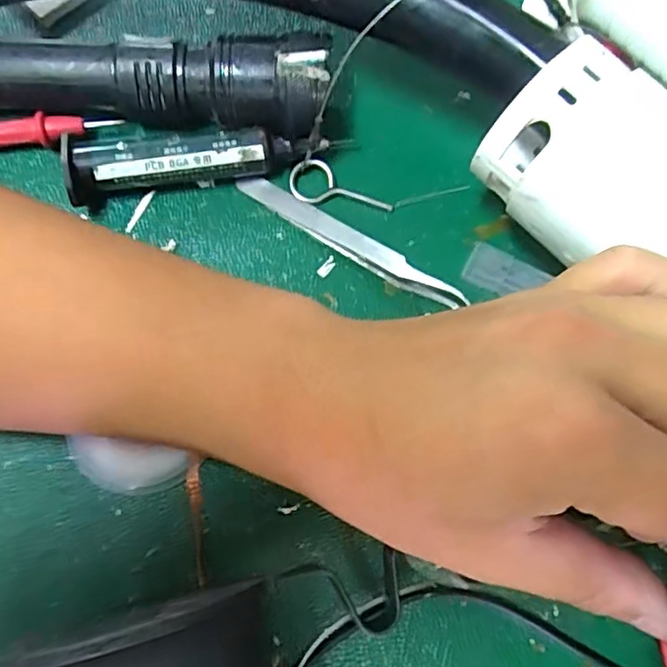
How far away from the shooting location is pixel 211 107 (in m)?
0.243

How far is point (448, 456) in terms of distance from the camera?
5.69 inches

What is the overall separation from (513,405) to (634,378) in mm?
31

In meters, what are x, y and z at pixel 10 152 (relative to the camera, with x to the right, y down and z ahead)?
(-0.133, -0.075, 0.253)

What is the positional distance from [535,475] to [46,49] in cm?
23.6

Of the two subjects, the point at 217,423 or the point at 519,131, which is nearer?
the point at 217,423

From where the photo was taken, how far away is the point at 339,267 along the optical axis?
24.7cm

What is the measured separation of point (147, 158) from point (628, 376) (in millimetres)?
185

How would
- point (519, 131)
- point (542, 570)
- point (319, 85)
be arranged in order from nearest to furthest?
1. point (542, 570)
2. point (519, 131)
3. point (319, 85)

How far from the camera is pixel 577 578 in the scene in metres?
0.165

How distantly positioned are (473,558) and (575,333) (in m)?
0.067

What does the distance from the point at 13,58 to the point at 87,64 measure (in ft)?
0.096

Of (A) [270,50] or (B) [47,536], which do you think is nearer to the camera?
(B) [47,536]

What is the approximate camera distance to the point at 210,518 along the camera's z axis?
21.5 centimetres

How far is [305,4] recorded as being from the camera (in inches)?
9.01

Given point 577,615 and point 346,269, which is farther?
point 346,269

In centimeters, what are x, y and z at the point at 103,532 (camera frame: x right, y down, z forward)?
(-8.0, 6.9, 21.4)

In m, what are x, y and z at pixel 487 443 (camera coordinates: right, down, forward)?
(0.035, 0.025, 0.139)

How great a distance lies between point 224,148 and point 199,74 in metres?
0.031

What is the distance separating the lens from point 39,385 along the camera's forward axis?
0.174 m

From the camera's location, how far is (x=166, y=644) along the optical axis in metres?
0.140

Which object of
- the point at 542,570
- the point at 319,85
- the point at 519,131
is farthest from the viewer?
the point at 319,85

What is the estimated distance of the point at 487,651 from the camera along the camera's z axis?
0.678 feet
